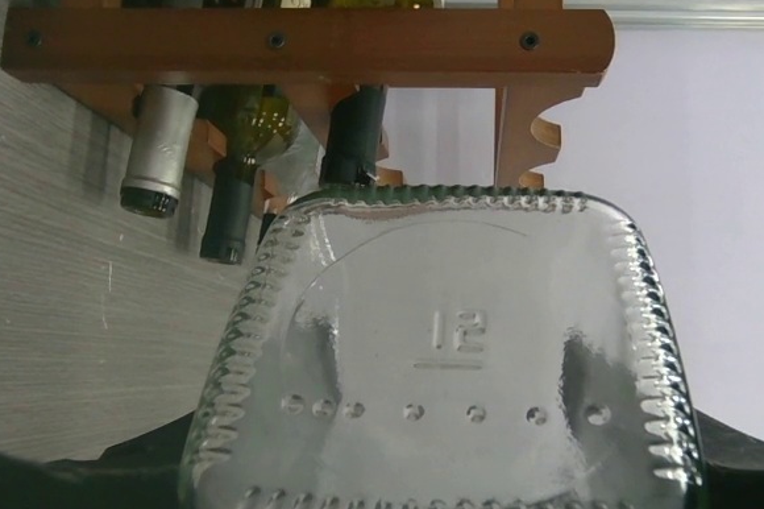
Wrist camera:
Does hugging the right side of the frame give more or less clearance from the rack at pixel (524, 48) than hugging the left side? less
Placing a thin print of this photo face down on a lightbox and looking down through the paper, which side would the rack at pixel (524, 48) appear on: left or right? left
